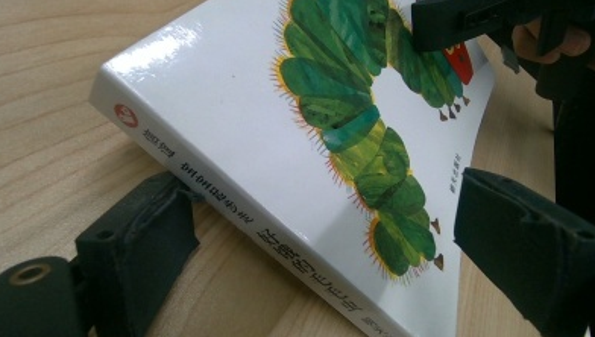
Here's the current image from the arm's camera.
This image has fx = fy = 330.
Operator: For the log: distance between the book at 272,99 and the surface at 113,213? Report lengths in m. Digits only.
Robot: 0.048
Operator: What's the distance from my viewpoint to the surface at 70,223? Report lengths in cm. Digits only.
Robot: 8.8
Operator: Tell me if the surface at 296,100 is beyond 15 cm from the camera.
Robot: No
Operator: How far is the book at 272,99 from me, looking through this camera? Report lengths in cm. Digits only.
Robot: 9.0
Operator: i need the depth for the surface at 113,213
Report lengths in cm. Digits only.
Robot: 6.5
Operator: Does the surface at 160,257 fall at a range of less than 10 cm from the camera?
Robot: Yes
